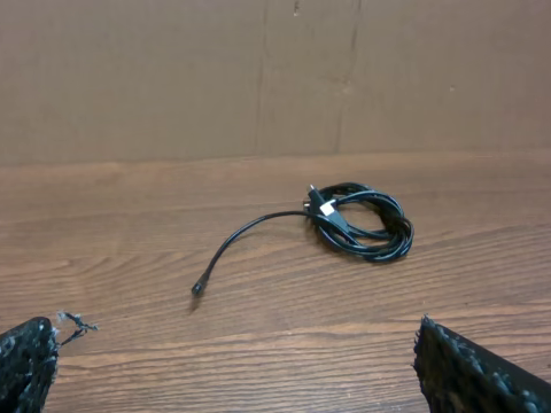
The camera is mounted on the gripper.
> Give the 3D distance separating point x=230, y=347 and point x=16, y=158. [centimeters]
47.6 cm
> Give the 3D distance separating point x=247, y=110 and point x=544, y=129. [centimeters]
58.5 cm
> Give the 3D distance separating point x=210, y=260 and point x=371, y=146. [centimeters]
42.0 cm
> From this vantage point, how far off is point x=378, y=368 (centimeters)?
29.1 cm
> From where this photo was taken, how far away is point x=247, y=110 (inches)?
23.5 in
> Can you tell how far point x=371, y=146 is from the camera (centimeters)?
68.7 cm
